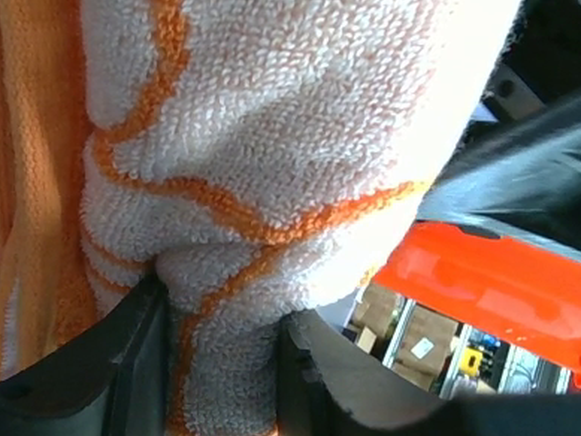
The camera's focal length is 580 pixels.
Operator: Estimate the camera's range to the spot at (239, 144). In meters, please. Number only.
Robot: 0.096
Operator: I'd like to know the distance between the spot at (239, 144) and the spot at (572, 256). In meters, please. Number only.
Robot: 0.117
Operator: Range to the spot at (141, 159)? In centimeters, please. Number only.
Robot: 9.9
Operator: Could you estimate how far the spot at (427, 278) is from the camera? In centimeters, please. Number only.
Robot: 76.4
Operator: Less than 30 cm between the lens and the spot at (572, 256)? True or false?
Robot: True.
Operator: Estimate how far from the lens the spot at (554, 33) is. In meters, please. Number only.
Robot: 0.195
